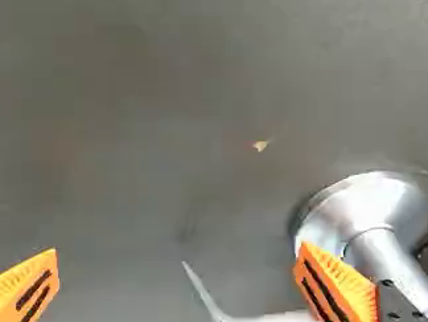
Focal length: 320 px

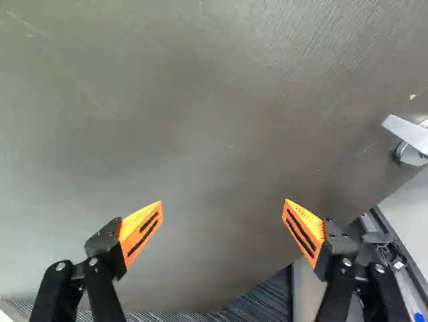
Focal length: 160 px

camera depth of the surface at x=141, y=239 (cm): 14
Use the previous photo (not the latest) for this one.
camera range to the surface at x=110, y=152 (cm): 17
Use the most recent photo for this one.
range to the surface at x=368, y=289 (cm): 10
